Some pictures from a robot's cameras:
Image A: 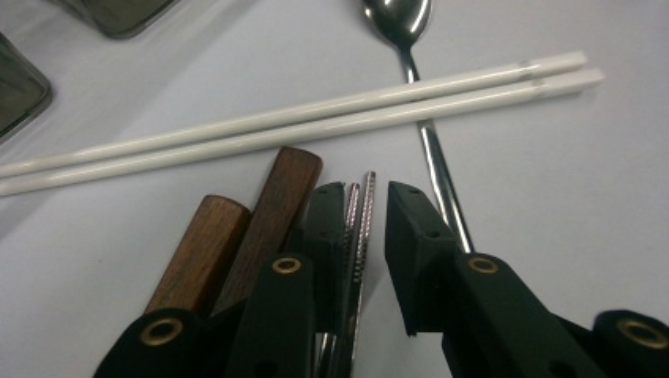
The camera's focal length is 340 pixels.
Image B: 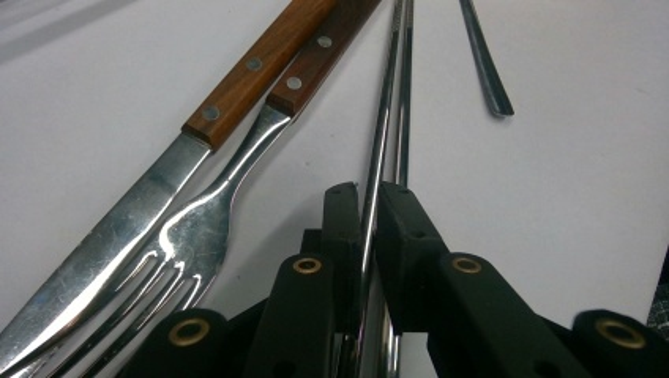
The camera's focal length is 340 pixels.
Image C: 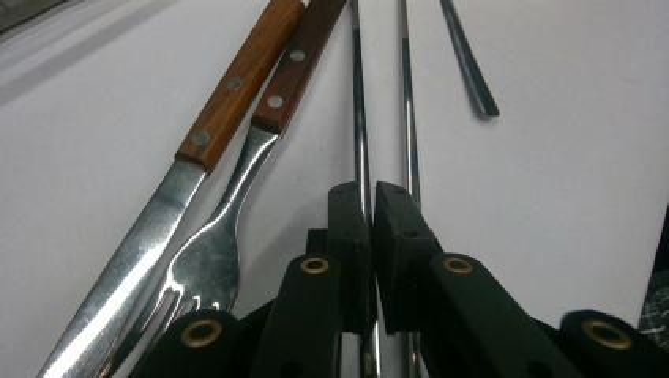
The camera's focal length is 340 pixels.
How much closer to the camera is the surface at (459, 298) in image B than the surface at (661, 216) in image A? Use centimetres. 7.3 cm
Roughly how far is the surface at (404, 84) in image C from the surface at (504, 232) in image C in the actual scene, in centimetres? 7.8 cm
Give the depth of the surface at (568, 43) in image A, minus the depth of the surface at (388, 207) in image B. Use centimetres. 7.8 cm
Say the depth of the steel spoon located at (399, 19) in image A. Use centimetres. 15.3 cm
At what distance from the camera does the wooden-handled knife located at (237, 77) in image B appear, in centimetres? 12.8 cm
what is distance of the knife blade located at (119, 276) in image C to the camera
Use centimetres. 10.6 cm
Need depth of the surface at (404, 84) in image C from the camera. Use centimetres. 15.8 cm
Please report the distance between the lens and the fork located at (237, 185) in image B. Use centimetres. 11.9 cm
